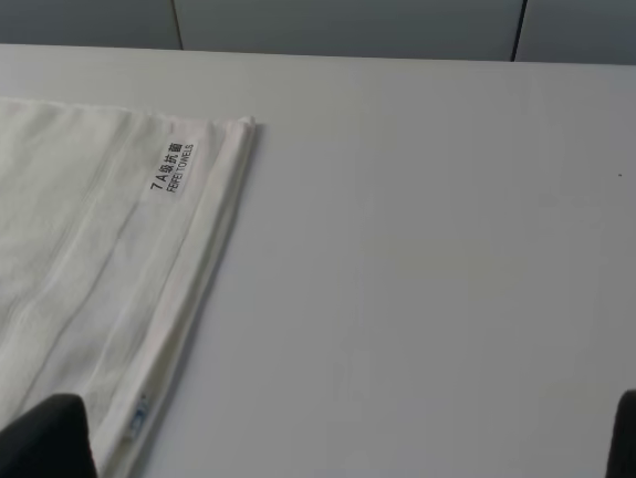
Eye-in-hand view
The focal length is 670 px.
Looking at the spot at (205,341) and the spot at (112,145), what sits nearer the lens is the spot at (205,341).
